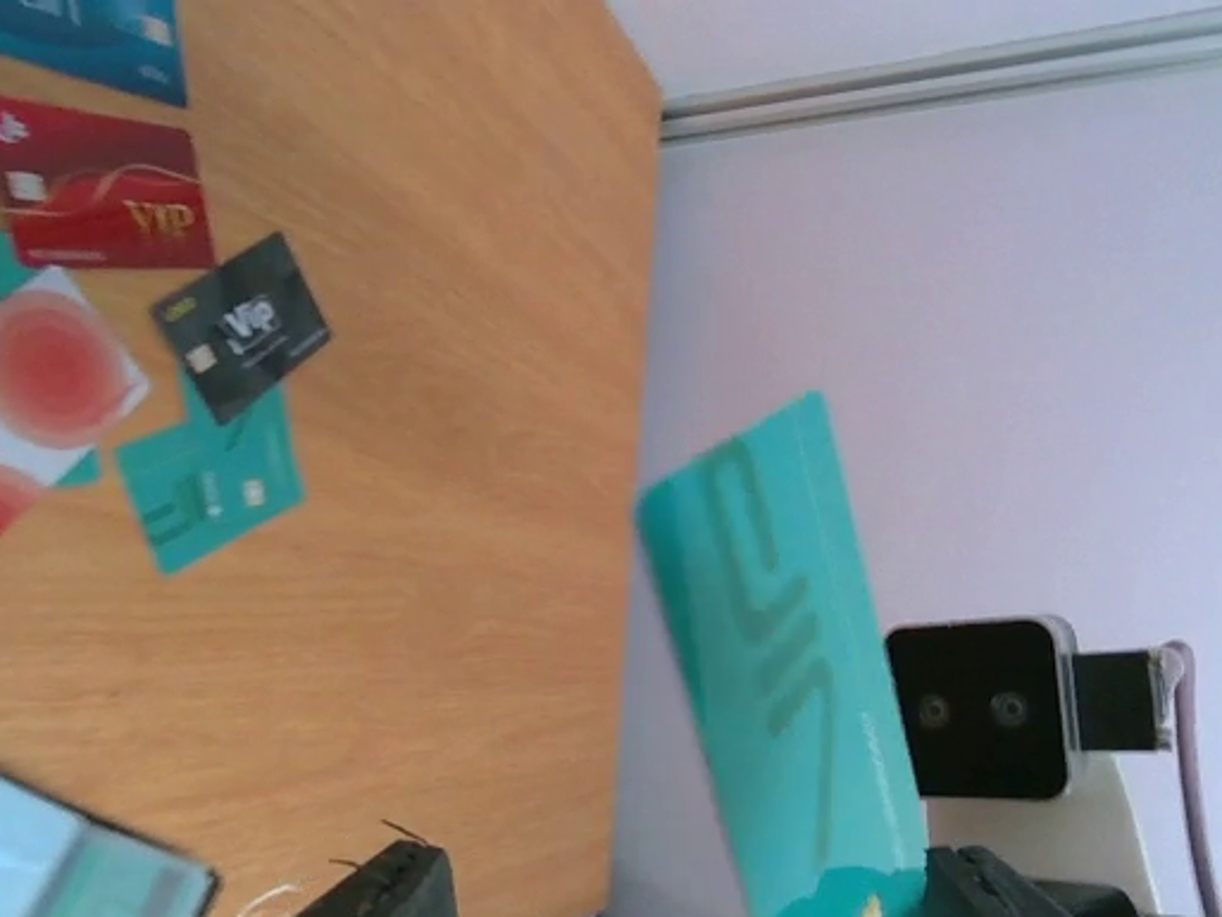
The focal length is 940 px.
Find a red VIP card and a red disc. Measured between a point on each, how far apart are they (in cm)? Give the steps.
Red VIP card: pixel (103, 189), depth ≈ 33.9 cm
Red disc: pixel (46, 367), depth ≈ 32.2 cm
Offset across the image ≈ 7.0 cm
Depth offset = 33.9 - 32.2 = 1.7 cm
Total distance = √(offset across the image² + depth offset²) = √(7.0² + 1.7²) = 7.2 cm
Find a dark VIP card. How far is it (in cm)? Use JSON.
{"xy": [241, 325], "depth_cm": 40.0}
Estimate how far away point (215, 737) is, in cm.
39.2
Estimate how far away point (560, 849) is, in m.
0.678
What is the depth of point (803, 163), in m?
0.812
